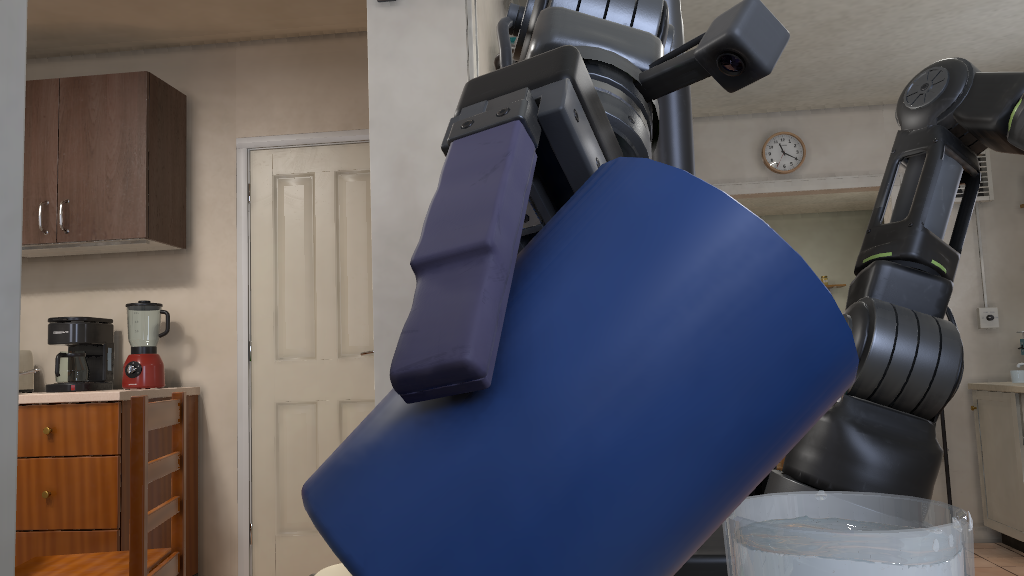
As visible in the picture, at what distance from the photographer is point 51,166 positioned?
135.91 inches

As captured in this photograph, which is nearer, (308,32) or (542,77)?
(542,77)

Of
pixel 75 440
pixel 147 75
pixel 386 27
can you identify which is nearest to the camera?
pixel 386 27

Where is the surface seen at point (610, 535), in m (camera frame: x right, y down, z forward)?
(0.023, 0.058, 0.190)

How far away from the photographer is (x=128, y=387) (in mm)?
3406

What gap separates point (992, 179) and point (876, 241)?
464.2cm

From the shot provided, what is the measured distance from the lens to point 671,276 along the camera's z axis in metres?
0.201

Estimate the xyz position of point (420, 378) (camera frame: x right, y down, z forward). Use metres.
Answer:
(-0.022, 0.022, 0.194)

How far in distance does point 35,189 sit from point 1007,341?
16.717ft

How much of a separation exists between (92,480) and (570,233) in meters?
3.297

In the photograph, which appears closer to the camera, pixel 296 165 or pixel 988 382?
pixel 296 165

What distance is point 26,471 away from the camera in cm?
305.2

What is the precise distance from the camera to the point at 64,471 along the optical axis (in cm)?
303.5

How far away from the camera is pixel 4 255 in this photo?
391 mm

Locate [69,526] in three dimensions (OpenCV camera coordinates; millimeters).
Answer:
(-1646, 887, 3013)

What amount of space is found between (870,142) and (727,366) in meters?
5.200

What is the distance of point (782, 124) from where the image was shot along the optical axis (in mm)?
4937

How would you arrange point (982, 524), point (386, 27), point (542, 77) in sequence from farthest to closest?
point (982, 524) → point (386, 27) → point (542, 77)

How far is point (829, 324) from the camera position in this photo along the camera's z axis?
0.677ft

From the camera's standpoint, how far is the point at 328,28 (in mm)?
3659

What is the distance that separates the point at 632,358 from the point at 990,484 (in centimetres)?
514.9

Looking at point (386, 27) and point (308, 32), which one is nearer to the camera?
point (386, 27)

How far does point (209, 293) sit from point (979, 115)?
11.127 feet
